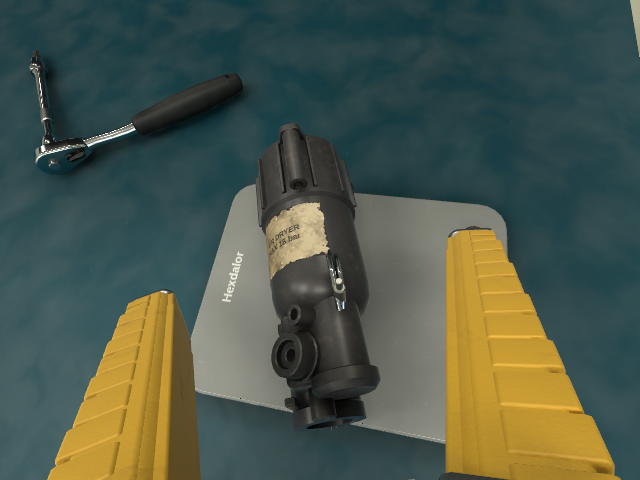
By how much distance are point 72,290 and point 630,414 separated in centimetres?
42.4

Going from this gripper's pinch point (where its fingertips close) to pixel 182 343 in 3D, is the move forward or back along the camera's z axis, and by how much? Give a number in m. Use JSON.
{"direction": "back", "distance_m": 0.029}

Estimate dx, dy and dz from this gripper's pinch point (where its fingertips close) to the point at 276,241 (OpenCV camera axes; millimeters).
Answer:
(-21, -21, 32)

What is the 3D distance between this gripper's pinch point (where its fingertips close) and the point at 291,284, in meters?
0.018

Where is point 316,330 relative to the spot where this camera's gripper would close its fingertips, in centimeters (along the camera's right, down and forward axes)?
(0.1, 2.1, 0.4)

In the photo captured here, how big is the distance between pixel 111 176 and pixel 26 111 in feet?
0.527

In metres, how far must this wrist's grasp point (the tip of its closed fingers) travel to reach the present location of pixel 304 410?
0.061

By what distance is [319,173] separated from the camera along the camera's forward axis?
21.4 centimetres

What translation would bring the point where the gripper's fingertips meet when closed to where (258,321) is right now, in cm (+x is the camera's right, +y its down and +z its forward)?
(-4.2, 3.8, 9.8)

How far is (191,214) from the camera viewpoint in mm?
330

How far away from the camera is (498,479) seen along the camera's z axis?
0.170 feet

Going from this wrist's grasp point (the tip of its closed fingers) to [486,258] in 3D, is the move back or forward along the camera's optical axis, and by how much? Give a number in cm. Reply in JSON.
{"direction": "back", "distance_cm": 4.4}

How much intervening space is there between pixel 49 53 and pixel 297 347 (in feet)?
1.697

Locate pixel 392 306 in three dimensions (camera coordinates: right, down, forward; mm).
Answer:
(51, 47, 258)

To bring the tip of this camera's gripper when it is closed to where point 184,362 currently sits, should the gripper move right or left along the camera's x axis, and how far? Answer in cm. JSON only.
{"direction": "left", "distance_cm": 4.5}

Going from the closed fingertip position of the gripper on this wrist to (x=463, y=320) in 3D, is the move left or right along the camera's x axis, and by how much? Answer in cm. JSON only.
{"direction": "right", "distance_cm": 4.0}

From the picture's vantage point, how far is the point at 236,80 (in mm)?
364

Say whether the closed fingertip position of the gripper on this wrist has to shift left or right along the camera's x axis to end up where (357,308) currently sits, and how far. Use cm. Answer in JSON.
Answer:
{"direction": "right", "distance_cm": 2.2}

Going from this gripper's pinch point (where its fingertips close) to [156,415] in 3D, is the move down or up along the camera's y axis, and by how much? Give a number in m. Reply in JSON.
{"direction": "down", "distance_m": 0.020}

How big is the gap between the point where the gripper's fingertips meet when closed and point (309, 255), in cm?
2.2
